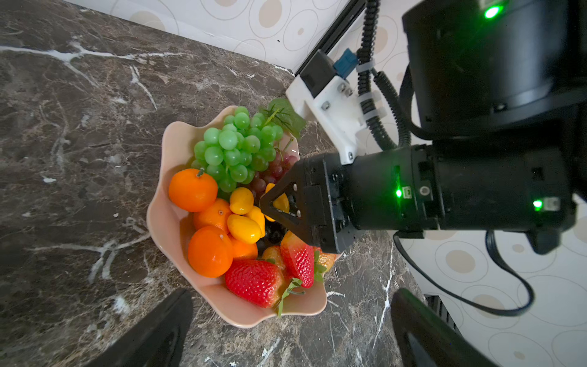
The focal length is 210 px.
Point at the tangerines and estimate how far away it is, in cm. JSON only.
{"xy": [193, 190], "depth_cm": 18.9}
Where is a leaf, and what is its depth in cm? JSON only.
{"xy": [284, 116], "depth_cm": 29.0}
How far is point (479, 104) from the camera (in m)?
0.091
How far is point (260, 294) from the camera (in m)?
0.189
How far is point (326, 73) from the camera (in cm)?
16.6
